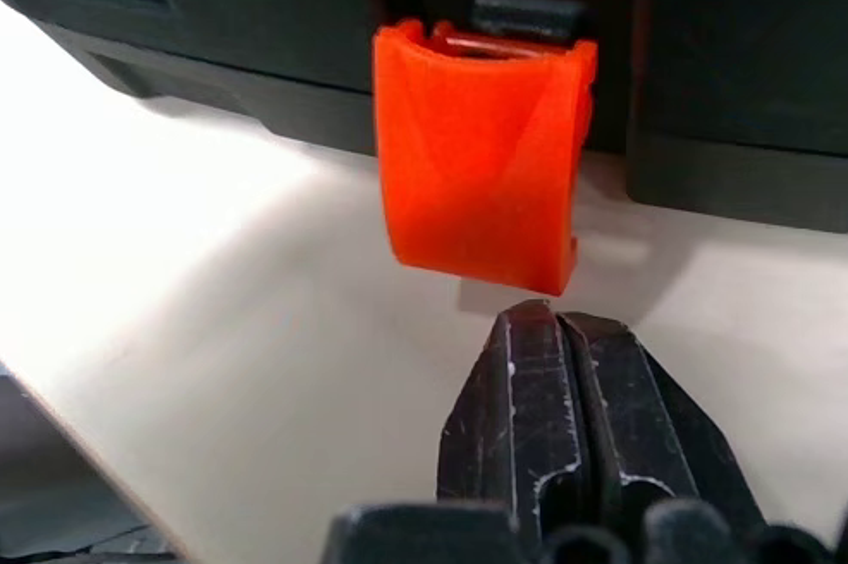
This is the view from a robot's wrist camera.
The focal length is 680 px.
For my lab report, what is the width of the latch at (480, 150)? -> Best guess: 2.6cm.
